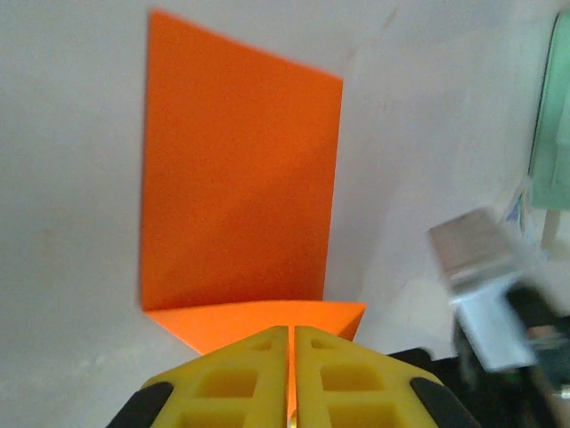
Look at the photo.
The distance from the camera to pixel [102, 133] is 10.8 cm.
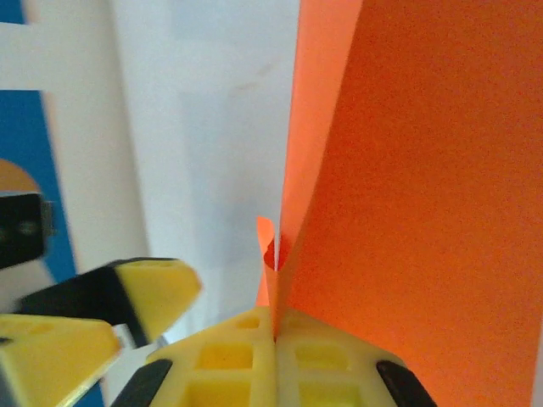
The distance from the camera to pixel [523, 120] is 11.6 cm.
